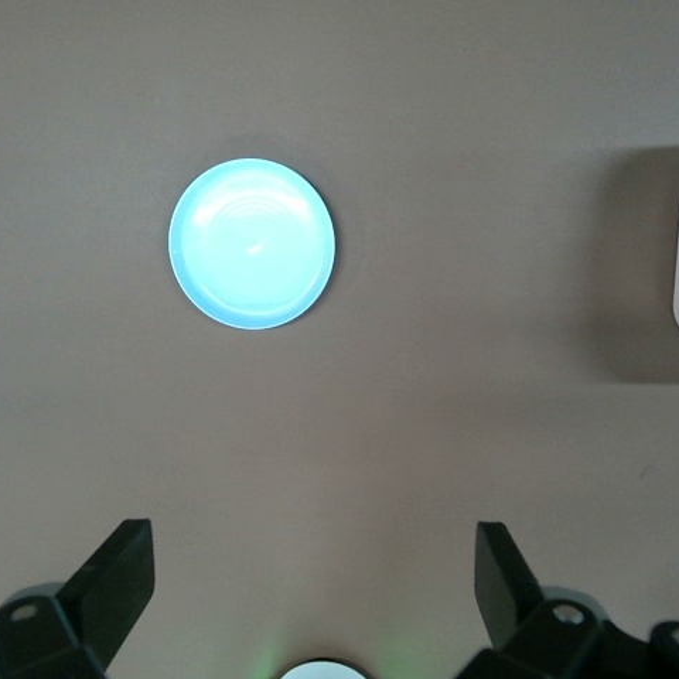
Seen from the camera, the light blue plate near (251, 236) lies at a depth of 24 in.
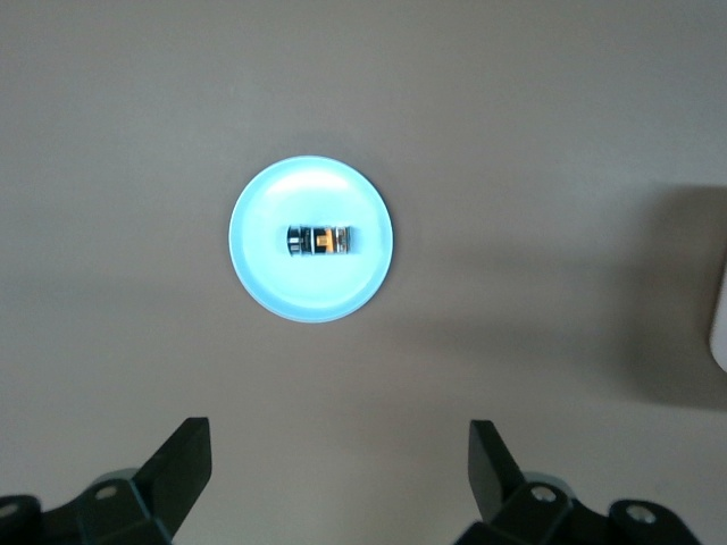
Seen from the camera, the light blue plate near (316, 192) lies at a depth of 20 in.
